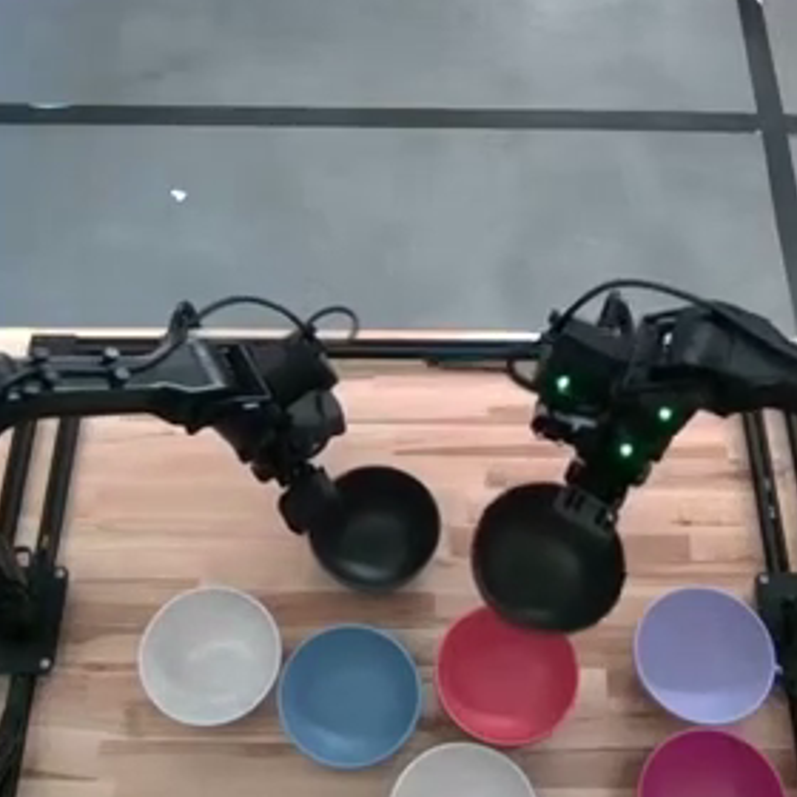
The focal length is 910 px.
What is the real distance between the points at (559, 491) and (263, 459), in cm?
32.4
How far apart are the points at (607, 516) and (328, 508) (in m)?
0.299
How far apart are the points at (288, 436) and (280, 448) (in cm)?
1.5
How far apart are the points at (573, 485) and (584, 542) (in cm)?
5.0
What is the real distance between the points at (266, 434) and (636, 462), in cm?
36.7
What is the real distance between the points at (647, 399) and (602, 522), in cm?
12.9
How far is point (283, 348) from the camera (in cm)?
87.4
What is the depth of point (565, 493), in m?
0.773
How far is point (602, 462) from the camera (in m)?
0.792
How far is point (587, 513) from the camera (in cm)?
76.6
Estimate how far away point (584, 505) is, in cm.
77.0
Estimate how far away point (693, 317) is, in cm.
66.8
